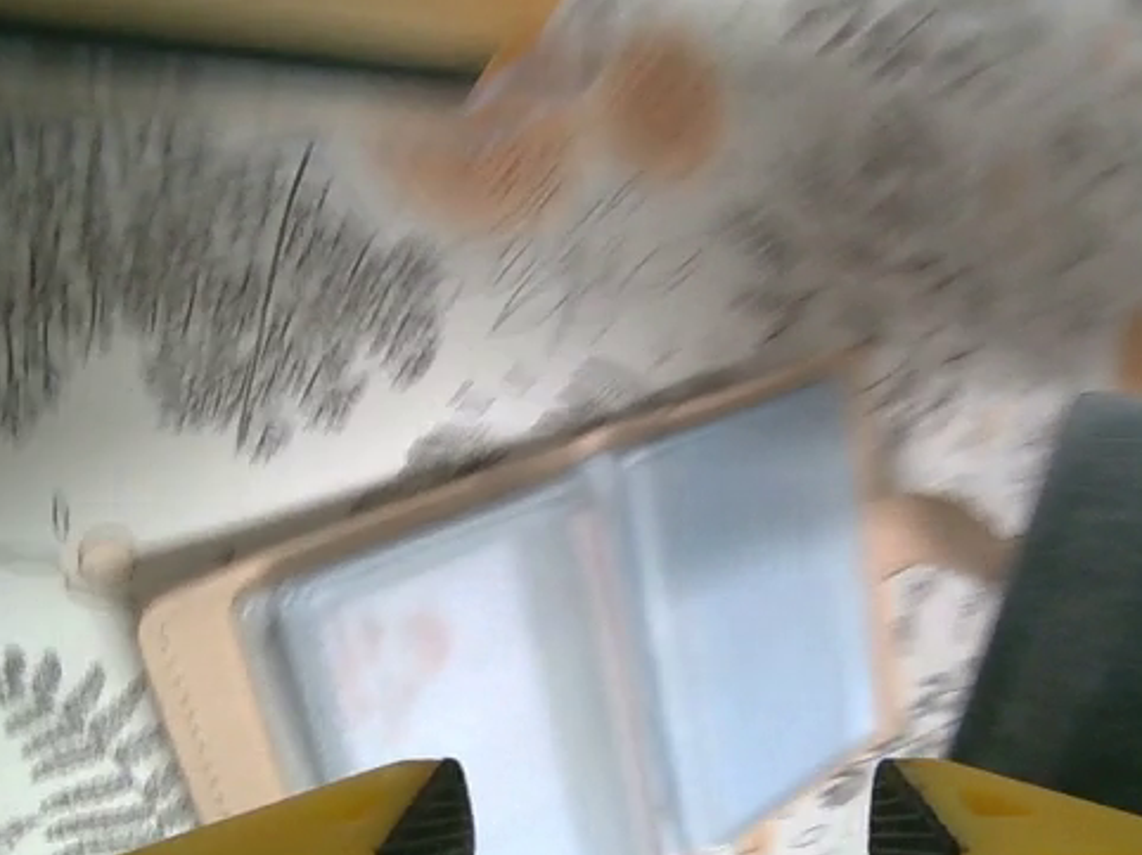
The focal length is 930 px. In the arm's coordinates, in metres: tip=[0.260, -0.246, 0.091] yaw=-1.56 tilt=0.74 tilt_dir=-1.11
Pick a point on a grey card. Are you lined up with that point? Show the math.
Grey card: at (1140, 583)
Spot straight below the gripper: (381, 627)
Gap right in the image ≈ 0.079 m
Gap up in the image ≈ 0.010 m
Image right, in the arm's axes = (cos(yaw), sin(yaw)) = (cos(-1.56), sin(-1.56)) = (0.011, -1.000)
Image up, in the arm's axes = (-sin(yaw), cos(yaw)) = (1.000, 0.011)
Move = gap right × image right + gap up × image up = 0.079 × (0.011, -1.000) + 0.010 × (1.000, 0.011) = (0.011, -0.079) m
New position = tip + move = (0.260, -0.246) + (0.011, -0.079) = (0.271, -0.325) m
Distance to move = √(0.011² + (-0.079)²) = 0.080 m
Lined up (within 0.02 m)? 0.080 ≥ 0.02, so no
